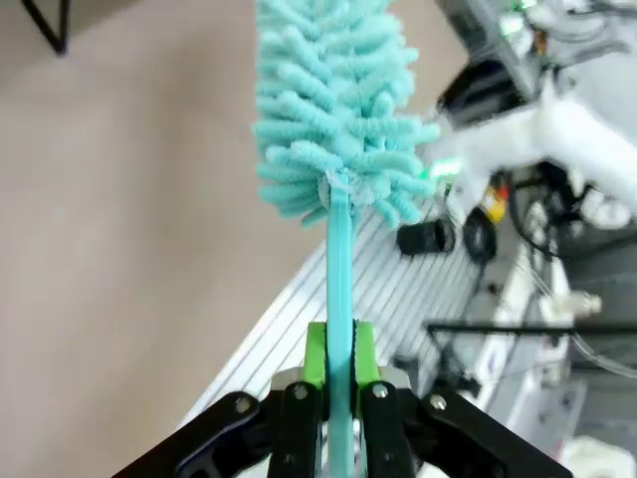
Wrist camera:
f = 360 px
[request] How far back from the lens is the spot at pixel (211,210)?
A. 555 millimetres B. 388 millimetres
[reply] B
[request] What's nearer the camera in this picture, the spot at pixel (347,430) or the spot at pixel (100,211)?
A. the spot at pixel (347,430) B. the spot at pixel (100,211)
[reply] A
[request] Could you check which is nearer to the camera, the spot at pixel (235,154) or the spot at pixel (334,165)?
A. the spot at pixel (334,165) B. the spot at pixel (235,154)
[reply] A
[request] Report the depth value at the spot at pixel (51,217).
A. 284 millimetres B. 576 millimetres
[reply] A
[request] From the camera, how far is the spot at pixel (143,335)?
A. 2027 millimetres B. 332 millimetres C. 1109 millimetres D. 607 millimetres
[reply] B
